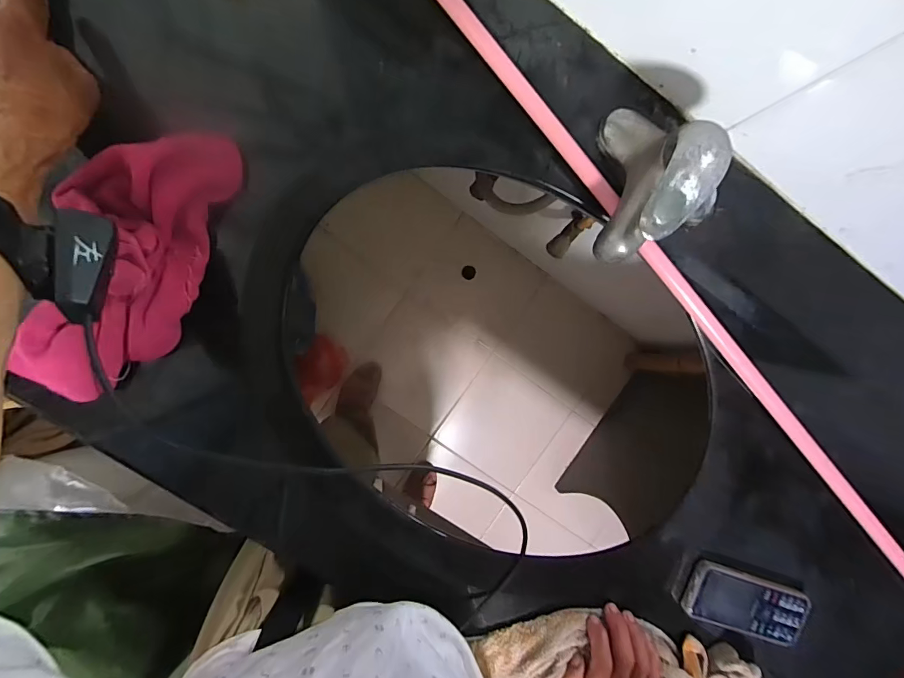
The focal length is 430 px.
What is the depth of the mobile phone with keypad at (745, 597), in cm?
45.5
